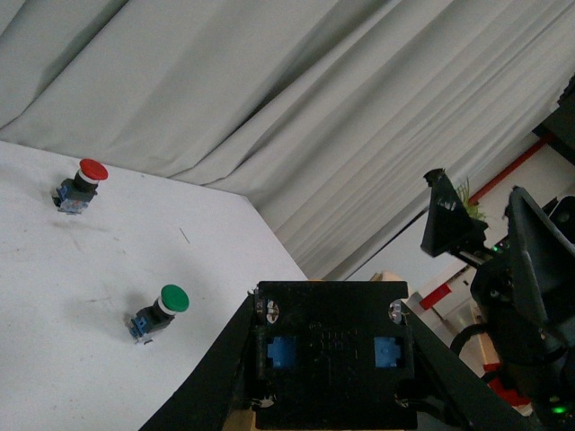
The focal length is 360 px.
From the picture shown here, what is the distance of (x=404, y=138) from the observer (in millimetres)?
1104

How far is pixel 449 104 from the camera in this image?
1117 mm

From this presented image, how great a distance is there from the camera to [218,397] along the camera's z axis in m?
0.06

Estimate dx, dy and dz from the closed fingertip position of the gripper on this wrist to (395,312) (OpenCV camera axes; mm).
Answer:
(16, 0, -20)

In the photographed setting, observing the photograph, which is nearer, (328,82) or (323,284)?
(323,284)

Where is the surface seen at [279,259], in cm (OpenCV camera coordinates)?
(-2.1, 10.0, 93.0)

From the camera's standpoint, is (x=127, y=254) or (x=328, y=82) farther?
(x=328, y=82)

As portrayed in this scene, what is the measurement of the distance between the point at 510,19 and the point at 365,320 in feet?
3.79

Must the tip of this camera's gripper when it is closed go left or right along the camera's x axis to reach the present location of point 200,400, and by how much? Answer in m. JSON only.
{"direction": "left", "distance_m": 0.024}

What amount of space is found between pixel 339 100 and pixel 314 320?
807 mm

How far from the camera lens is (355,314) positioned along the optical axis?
3.16 inches

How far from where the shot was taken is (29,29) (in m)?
0.39

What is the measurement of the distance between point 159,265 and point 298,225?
650mm

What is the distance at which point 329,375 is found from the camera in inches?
3.02

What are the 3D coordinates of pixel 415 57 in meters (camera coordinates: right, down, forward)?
(0.310, -0.396, 0.866)

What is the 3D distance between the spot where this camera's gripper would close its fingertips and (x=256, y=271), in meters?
0.70

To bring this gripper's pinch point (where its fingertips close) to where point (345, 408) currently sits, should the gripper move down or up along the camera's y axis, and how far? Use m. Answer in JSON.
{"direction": "down", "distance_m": 0.018}

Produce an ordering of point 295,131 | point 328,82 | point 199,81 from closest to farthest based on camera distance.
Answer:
point 199,81 < point 328,82 < point 295,131

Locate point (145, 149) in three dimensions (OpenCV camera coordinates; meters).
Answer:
(-0.259, -0.129, 0.647)

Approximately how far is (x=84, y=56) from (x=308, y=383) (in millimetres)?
500

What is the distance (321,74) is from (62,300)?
23.50 inches

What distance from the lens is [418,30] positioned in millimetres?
768

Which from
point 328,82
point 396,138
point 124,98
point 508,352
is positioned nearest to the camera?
point 508,352

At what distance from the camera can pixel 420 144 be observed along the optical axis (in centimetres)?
120.8

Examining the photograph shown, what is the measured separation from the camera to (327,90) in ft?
2.55

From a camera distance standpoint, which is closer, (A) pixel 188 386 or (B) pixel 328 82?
(A) pixel 188 386

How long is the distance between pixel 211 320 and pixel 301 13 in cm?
51.3
